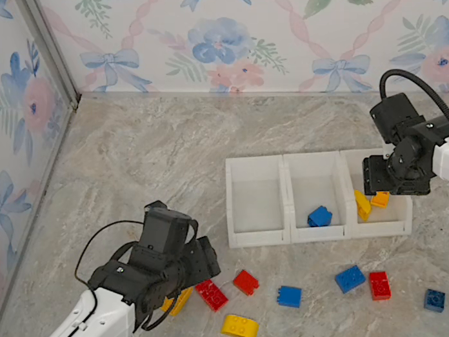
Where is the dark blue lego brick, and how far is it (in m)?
(435, 301), 0.879 m
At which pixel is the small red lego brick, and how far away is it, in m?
(246, 282), 0.918 m
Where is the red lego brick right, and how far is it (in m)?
(380, 291), 0.897 m
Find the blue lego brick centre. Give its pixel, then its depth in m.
(287, 296), 0.908 m
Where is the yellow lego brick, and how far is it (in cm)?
(248, 328), 85.5 cm
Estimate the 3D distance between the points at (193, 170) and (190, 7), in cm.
36.3
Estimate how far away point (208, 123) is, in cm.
118.0
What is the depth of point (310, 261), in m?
0.951
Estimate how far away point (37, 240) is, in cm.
98.1
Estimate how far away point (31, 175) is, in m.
1.088
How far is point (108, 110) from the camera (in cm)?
120.9
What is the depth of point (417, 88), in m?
1.259
